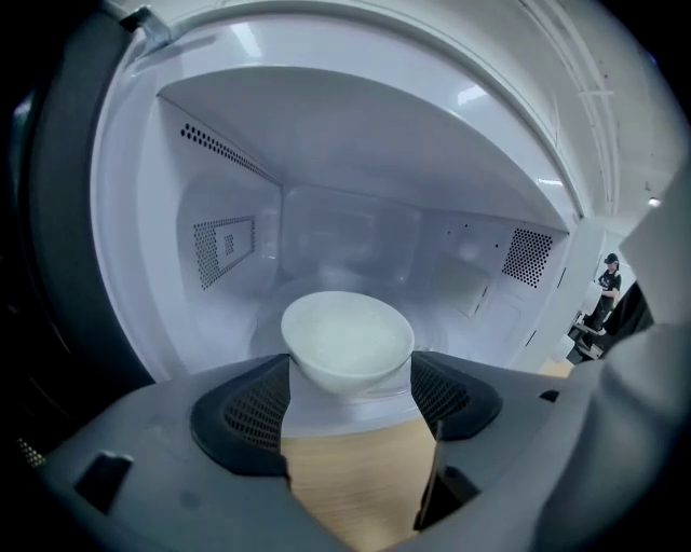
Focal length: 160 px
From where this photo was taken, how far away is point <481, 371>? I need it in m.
0.050

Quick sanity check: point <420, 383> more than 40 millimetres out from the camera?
yes

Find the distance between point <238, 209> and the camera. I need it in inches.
6.0

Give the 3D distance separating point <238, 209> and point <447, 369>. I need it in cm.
22.2

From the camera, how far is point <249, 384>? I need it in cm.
5.3

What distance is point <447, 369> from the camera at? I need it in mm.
60

